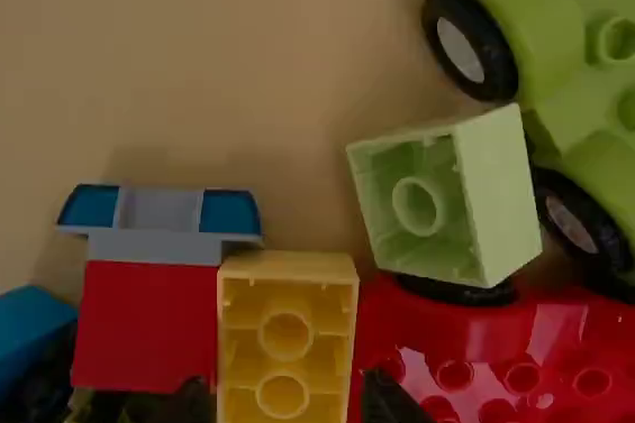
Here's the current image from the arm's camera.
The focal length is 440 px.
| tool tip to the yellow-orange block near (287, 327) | 0.6 in |
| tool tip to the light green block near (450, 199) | 2.1 in |
